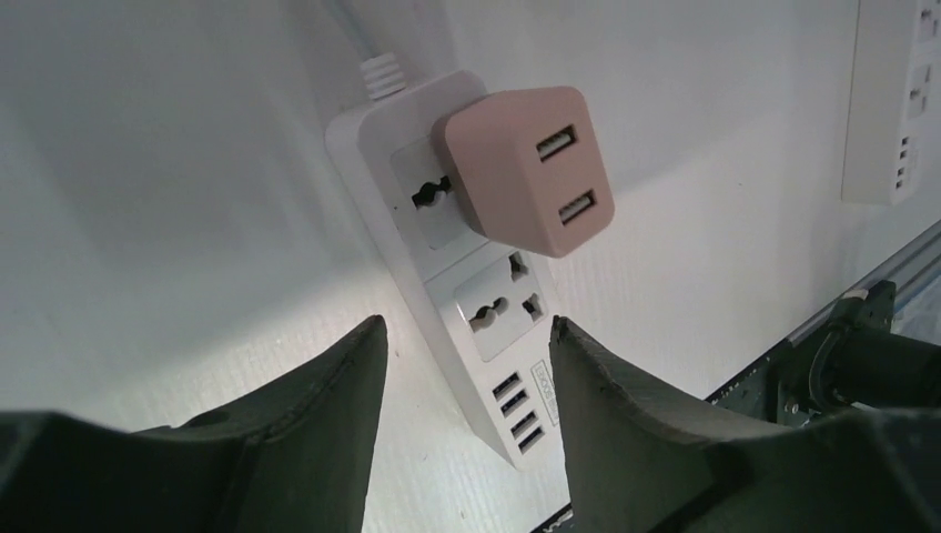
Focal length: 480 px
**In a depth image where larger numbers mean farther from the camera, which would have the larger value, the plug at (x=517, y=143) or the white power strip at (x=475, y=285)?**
The white power strip

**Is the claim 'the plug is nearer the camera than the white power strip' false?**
No

